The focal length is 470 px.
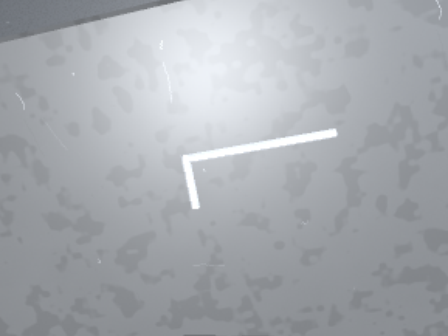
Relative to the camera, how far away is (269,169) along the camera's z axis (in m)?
0.179

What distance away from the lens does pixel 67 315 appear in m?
0.196

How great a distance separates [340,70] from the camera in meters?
0.170

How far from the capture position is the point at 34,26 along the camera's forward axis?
76.0 cm

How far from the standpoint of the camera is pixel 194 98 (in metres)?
0.173

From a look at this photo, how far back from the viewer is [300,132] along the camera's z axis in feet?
0.577
